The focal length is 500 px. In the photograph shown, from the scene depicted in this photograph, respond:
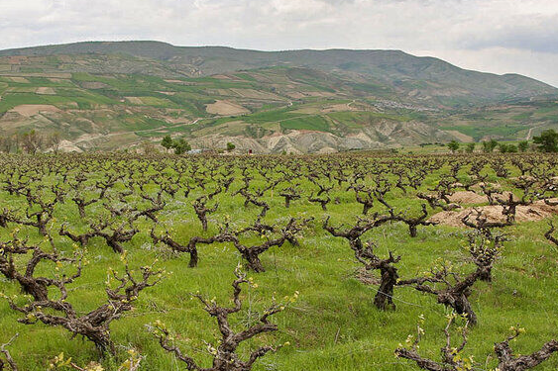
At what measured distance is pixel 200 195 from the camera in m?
47.3

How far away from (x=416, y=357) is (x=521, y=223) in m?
28.9

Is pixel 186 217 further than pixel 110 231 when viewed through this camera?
Yes

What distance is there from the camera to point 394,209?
40.1 m

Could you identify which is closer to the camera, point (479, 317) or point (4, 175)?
point (479, 317)

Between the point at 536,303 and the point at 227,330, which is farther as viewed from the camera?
the point at 536,303

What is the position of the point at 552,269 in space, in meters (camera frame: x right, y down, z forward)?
(11.30, 3.82, 22.71)

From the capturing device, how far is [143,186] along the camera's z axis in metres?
55.5

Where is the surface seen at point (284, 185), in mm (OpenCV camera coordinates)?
(202, 445, 57923)

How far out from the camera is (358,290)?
61.9 feet

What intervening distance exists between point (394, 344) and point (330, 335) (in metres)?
2.09

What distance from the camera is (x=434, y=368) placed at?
843 cm

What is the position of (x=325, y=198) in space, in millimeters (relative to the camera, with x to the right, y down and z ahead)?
(3682, 1497, 44844)

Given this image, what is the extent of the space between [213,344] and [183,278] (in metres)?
6.98

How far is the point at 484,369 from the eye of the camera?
10.8m

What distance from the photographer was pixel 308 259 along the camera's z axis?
955 inches

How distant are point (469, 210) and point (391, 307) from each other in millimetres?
22421

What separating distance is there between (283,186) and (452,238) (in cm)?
2972

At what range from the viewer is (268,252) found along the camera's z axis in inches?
1010

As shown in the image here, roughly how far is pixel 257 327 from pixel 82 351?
16.3 ft

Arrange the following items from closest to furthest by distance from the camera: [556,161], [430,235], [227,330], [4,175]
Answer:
[227,330]
[430,235]
[4,175]
[556,161]

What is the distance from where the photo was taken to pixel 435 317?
16.6m

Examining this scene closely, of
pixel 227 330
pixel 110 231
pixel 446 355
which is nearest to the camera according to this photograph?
pixel 446 355
